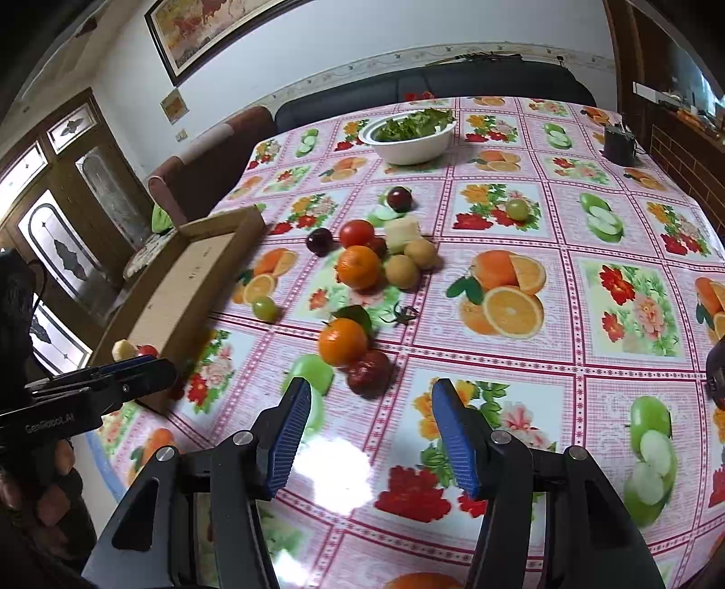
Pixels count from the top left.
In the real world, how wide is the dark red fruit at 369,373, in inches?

1.2 inches

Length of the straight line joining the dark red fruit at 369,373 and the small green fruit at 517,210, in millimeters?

206 millimeters

